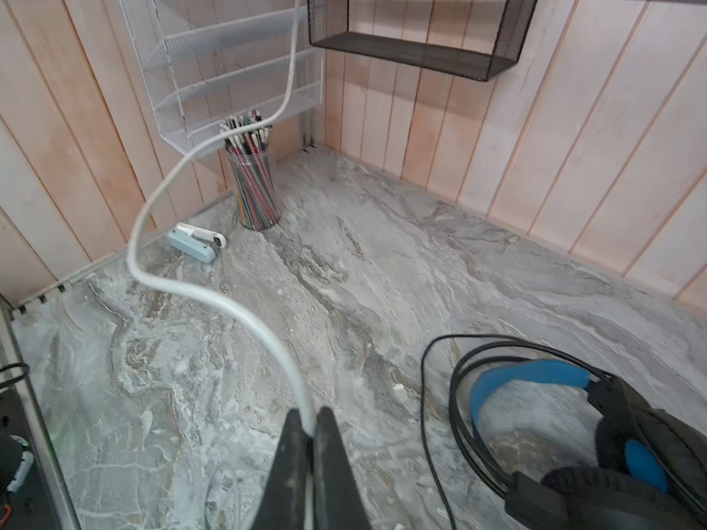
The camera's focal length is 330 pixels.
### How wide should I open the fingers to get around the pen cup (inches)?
2.6 in.

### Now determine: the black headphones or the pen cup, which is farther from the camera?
The pen cup.

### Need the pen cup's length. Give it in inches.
5.7 in.

